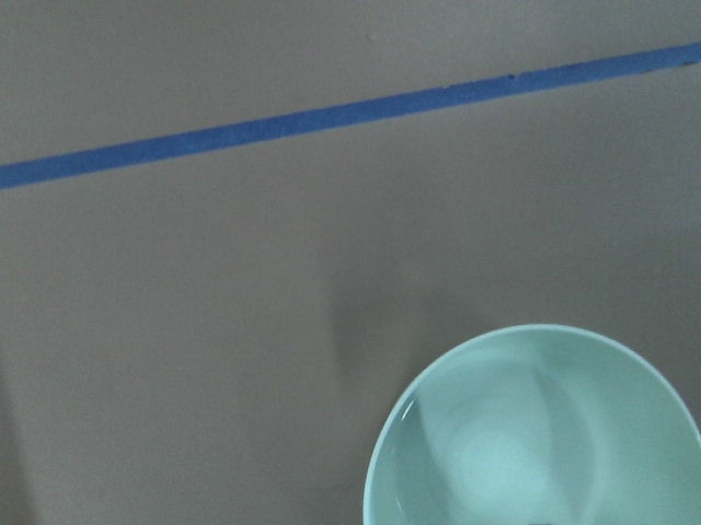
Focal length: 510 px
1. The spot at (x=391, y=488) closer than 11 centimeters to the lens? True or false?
false
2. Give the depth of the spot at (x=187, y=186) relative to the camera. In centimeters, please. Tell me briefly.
About 21.4 centimeters from the camera.
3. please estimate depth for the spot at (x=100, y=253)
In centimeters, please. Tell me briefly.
I'd say 20.7 centimeters.
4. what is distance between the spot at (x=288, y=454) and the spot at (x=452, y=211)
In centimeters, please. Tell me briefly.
That's roughly 12.4 centimeters.
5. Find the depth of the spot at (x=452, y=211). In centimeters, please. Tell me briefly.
Approximately 22.4 centimeters.
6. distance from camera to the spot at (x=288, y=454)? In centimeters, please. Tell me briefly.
The camera is 20.9 centimeters from the spot at (x=288, y=454).
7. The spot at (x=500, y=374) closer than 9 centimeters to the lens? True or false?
false
